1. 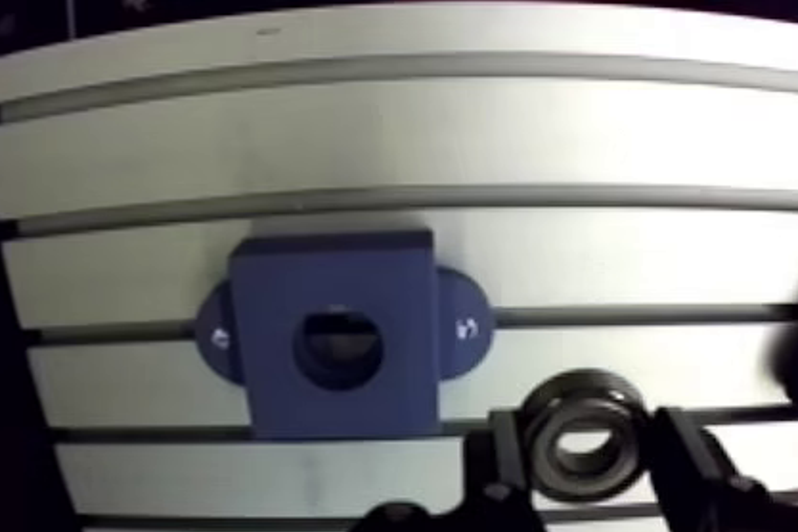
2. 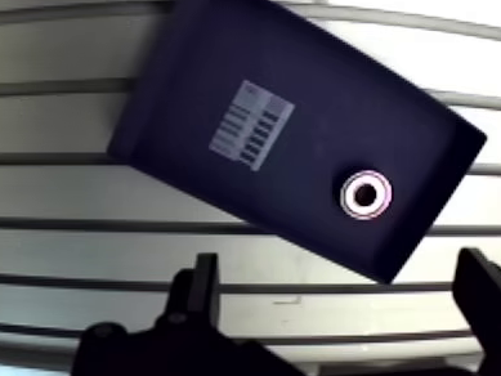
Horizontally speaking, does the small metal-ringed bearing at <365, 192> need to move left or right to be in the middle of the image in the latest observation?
left

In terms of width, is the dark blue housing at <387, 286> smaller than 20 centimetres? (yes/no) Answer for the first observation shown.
yes

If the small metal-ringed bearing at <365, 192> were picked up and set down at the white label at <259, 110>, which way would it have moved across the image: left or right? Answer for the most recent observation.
left

